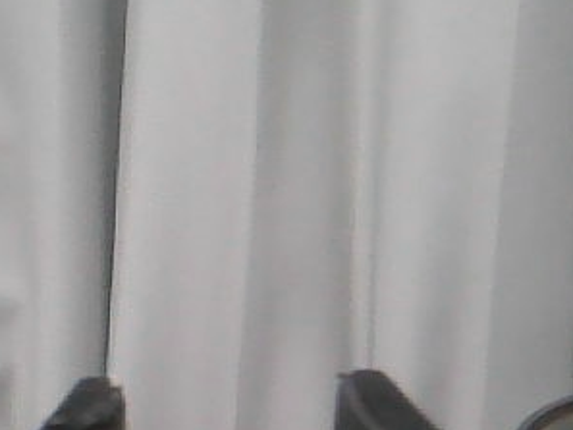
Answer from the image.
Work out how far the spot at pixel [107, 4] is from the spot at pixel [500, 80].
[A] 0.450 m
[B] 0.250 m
B
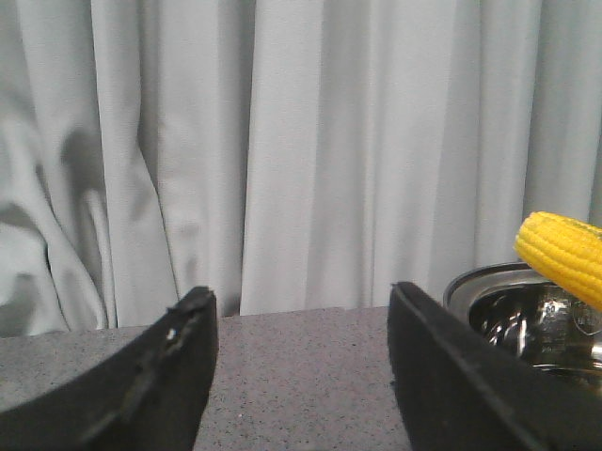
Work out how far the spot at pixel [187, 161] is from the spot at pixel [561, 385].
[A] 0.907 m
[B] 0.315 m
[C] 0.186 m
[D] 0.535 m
D
